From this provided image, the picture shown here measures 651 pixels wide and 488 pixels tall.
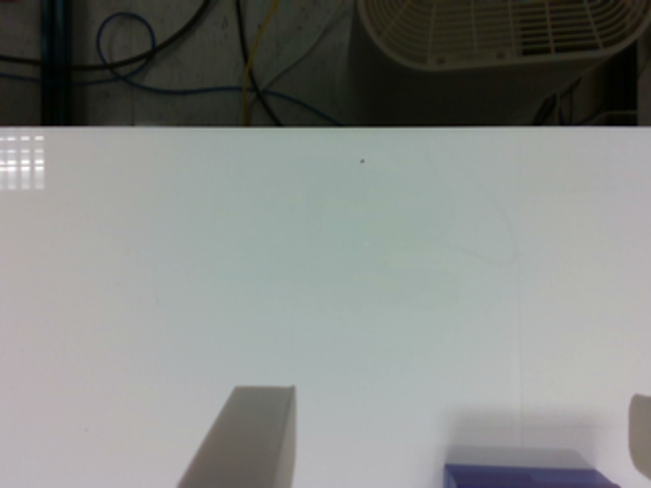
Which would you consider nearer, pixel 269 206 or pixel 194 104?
pixel 269 206

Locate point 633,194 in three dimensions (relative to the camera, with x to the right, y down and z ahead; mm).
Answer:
(161, -26, 330)

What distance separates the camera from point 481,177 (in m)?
0.329

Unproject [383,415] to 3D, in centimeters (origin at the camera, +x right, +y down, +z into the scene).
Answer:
(3.0, 9.1, 33.0)

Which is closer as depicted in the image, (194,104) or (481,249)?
(481,249)

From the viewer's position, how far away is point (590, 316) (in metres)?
0.329

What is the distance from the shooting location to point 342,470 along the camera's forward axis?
0.331m

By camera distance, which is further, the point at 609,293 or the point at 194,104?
the point at 194,104

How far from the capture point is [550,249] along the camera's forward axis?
32.9 cm

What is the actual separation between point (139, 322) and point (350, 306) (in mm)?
112

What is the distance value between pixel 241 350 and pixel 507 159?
0.173m

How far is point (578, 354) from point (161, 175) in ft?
0.781

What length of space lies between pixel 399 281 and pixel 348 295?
0.028 meters

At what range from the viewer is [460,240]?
329mm

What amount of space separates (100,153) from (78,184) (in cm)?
2.0

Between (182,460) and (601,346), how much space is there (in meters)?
0.228

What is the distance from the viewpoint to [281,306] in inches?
12.95

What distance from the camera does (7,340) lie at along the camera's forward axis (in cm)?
32.9

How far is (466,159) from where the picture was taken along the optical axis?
0.329 metres

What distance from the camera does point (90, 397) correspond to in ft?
1.083

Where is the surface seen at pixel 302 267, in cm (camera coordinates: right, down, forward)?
(-1.3, 1.3, 32.9)
